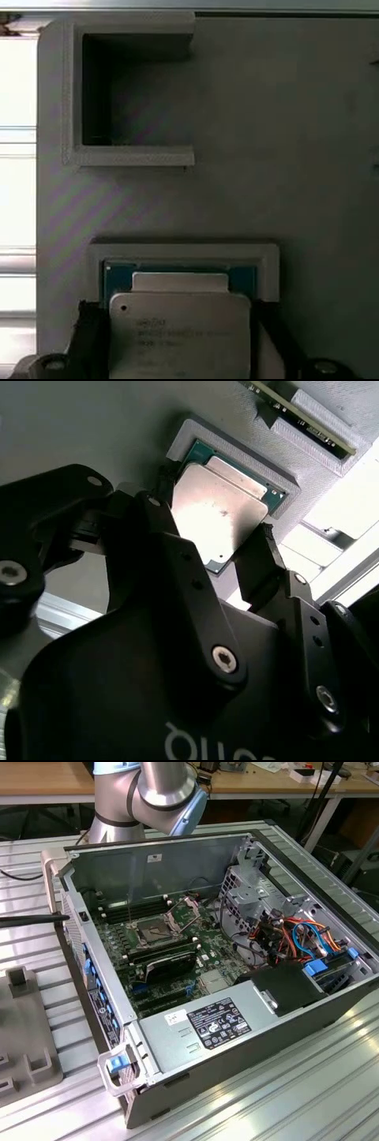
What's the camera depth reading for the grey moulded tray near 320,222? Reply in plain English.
The camera is 6.6 inches from the grey moulded tray near 320,222.
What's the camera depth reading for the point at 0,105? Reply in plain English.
The camera is 6.5 inches from the point at 0,105.
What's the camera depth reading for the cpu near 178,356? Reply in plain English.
The camera is 6.0 inches from the cpu near 178,356.
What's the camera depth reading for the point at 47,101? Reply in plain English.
The camera is 6.3 inches from the point at 47,101.
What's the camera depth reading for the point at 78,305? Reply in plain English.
The camera is 6.1 inches from the point at 78,305.
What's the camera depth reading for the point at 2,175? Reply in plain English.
The camera is 6.5 inches from the point at 2,175.
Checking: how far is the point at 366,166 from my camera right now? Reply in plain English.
Around 6.6 inches.
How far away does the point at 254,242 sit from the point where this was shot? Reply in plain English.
Depth: 6.6 inches.
